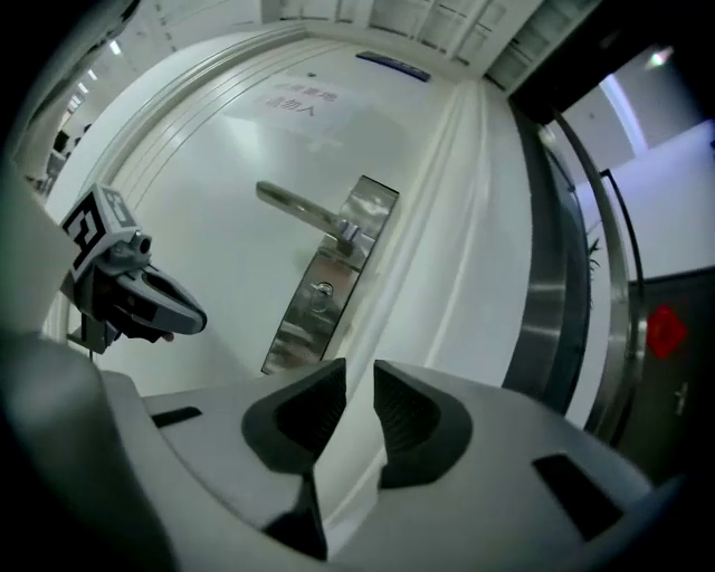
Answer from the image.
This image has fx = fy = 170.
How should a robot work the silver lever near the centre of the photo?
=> Grip or hook the lever near its free end, away from the pivot, and turn it gently downward before pushing or pulling.
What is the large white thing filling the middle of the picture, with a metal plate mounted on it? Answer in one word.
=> Door
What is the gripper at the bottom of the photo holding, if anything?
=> The gripper is not holding anything; its jaws are open and empty.
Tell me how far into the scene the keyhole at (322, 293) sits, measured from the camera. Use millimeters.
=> 213 mm
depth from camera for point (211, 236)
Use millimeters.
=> 205 mm
